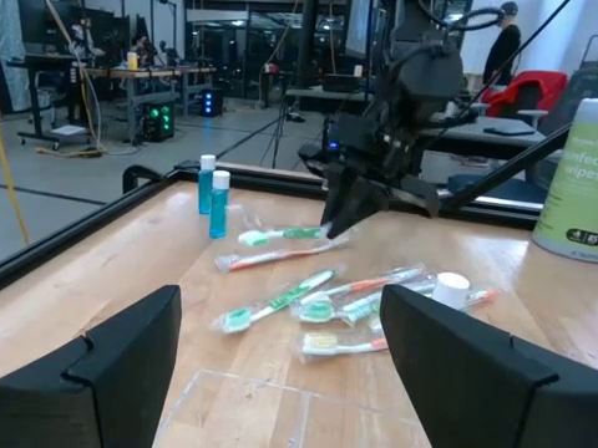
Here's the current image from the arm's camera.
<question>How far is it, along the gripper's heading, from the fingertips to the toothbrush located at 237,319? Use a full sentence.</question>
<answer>Looking down the gripper's axis, the fingertips are behind the toothbrush located at 237,319 by 24.4 cm.</answer>
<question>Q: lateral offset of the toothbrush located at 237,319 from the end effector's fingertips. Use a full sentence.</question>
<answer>The arm's lateral step to align the jaws with the toothbrush located at 237,319 is 1.6 cm left.</answer>
